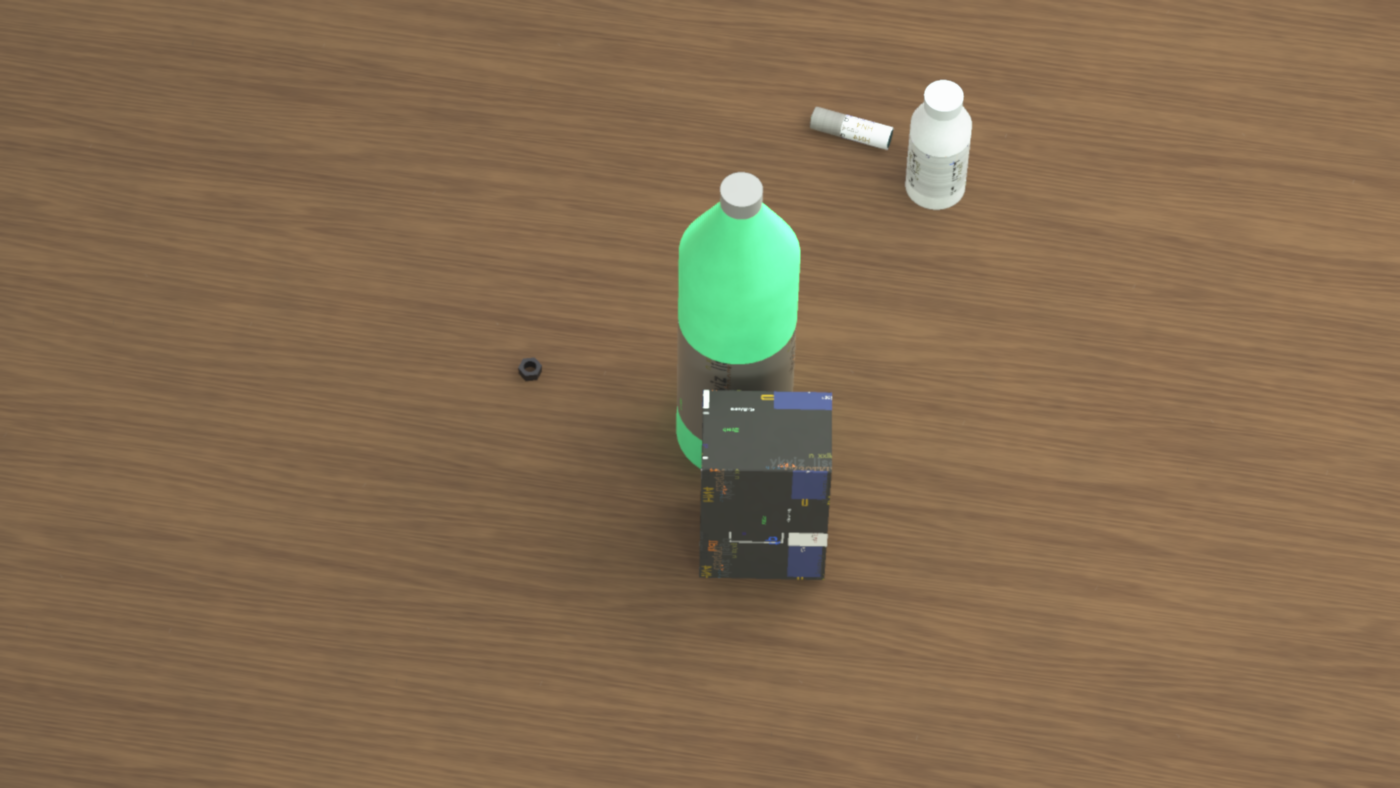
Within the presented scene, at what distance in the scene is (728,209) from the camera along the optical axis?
303.2cm

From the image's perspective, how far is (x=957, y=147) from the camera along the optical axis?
3347 millimetres

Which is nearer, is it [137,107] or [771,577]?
[771,577]

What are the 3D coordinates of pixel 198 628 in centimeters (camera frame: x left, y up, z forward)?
(37.3, -17.5, 318.7)

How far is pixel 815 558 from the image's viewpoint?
3.190m

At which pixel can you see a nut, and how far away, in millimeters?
(527, 364), 3317 millimeters

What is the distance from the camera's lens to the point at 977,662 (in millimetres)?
3179

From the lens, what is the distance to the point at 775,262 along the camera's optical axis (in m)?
3.069

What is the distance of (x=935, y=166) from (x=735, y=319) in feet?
1.113

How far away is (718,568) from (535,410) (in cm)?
20.6

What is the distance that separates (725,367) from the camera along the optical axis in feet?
10.311

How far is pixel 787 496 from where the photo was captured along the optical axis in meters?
3.119

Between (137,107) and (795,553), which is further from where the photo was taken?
(137,107)

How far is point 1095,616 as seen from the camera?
10.506ft

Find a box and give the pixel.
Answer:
(765, 484)

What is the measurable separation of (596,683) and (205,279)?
47.9 cm

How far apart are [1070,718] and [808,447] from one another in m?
0.284

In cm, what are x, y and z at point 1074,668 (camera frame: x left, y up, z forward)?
(-27.8, -20.4, 317.7)
